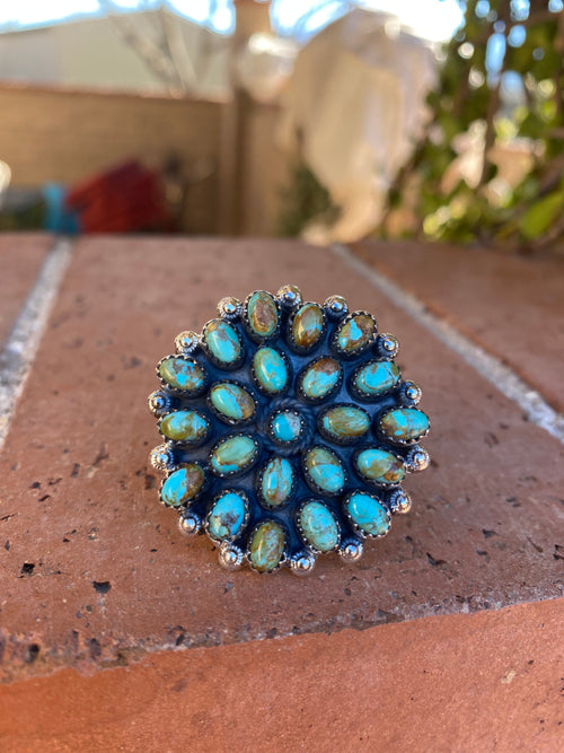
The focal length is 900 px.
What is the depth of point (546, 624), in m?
0.133
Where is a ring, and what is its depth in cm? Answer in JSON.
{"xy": [287, 431], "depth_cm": 13.4}
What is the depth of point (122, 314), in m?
0.171
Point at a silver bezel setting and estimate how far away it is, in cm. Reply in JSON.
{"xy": [250, 543], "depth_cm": 13.3}
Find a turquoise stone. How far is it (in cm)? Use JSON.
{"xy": [276, 481], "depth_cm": 13.4}
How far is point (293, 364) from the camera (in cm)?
13.7
